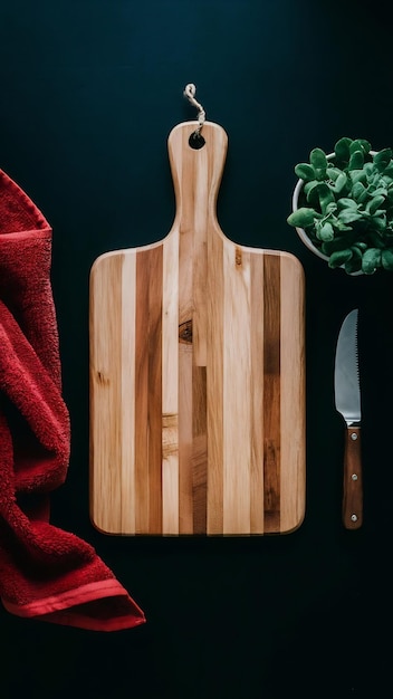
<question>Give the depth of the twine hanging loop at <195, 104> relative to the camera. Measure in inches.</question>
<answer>43.2 inches</answer>
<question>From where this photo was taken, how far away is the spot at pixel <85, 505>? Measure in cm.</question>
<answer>112.4 centimeters</answer>
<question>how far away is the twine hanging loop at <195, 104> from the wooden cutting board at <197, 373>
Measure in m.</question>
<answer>0.275 meters</answer>
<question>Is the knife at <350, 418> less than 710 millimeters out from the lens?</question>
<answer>no</answer>
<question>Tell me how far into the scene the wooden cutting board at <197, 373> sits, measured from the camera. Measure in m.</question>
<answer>1.103 meters</answer>
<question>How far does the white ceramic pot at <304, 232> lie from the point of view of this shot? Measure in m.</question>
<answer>1.058 meters</answer>
